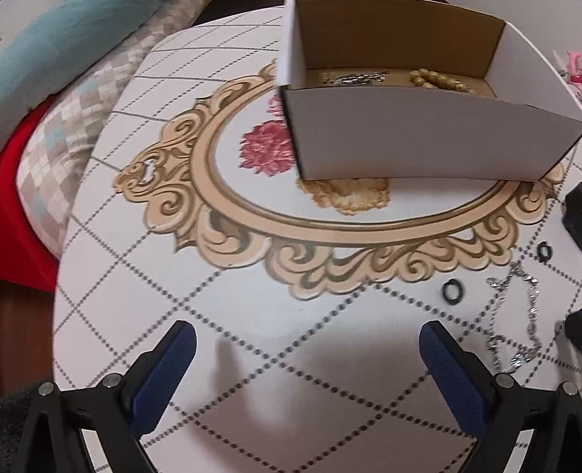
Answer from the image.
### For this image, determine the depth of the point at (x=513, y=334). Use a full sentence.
The picture puts the point at (x=513, y=334) at a depth of 10.7 cm.

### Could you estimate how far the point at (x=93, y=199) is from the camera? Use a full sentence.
In camera coordinates, the point at (x=93, y=199) has a depth of 19.0 cm.

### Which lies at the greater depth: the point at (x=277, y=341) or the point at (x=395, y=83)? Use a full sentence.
In this photo, of the point at (x=277, y=341) and the point at (x=395, y=83), the more distant one is the point at (x=395, y=83).

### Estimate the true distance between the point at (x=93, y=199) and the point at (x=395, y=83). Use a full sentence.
The point at (x=93, y=199) and the point at (x=395, y=83) sit about 26.8 cm from each other.

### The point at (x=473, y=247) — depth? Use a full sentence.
The point at (x=473, y=247) appears at a camera distance of 12.9 cm.

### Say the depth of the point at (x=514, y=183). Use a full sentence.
The point at (x=514, y=183) sits 13.7 cm from the camera.

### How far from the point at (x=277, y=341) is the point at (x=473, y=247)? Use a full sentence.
From the point at (x=473, y=247) to the point at (x=277, y=341) it is 12.0 cm.

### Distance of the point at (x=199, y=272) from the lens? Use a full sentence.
The distance between the lens and the point at (x=199, y=272) is 15.0 cm.

